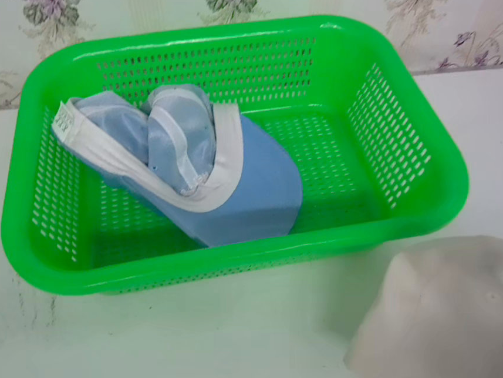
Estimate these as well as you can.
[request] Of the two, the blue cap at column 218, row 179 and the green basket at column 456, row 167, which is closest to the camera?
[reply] the green basket
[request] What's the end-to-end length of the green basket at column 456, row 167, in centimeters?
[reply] 37.4 centimeters
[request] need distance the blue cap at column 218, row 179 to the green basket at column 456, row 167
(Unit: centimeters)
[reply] 21.8 centimeters
